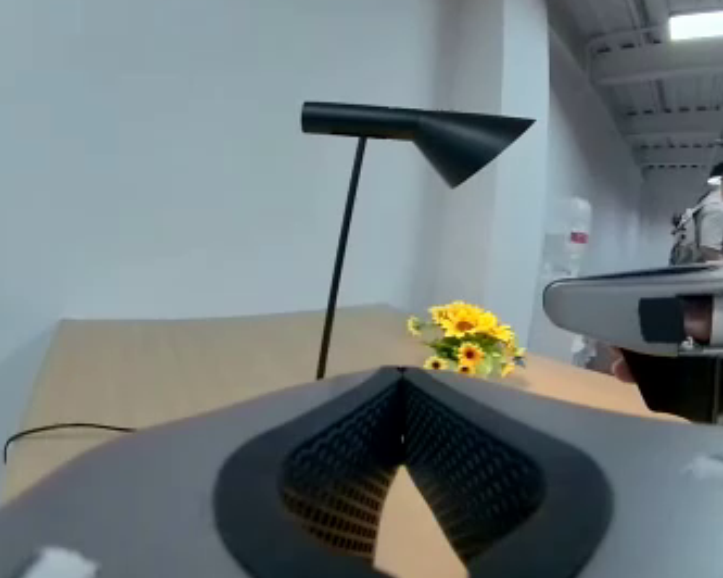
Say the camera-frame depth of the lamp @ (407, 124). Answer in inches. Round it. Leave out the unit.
15
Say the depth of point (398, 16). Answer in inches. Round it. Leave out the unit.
38
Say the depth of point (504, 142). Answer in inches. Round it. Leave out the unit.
13
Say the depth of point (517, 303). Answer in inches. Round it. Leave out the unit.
57
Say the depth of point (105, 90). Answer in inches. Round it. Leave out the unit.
22
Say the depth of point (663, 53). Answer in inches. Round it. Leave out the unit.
70
